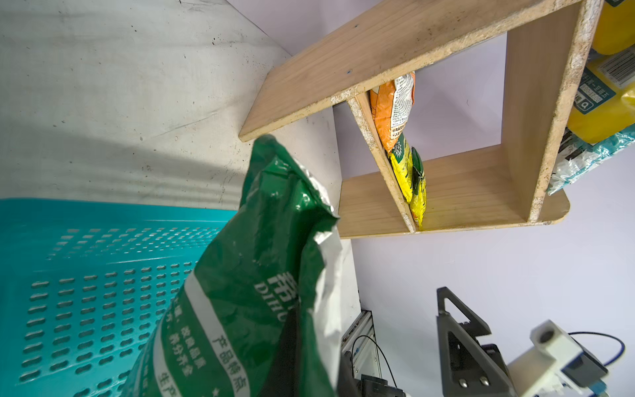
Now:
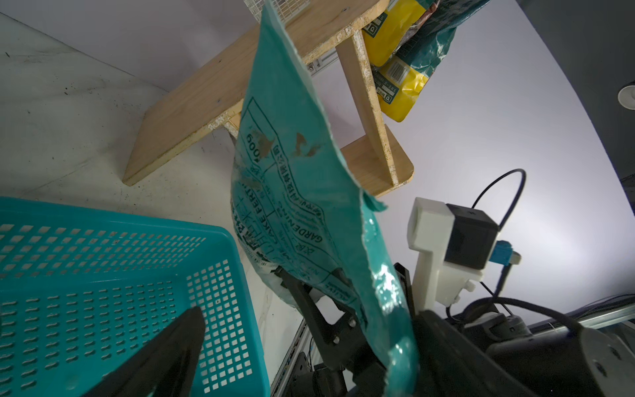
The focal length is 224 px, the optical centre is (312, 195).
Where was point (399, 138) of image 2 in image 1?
hidden
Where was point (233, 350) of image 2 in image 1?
hidden
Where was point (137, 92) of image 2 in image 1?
[265, 51]
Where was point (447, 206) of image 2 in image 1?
moved
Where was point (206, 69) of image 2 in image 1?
[338, 34]
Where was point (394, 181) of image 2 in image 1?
[532, 216]
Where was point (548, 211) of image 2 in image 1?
out of view
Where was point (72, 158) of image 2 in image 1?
[206, 106]
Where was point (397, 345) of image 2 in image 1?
moved
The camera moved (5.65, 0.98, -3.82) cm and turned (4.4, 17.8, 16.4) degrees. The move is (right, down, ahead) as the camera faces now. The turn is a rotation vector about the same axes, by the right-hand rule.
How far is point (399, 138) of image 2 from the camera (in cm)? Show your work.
Match in image 1: hidden, so can't triangulate
Estimated depth ≈ 71.7 cm
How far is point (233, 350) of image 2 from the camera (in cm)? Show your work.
Match in image 1: hidden, so can't triangulate
Estimated depth ≈ 35.2 cm
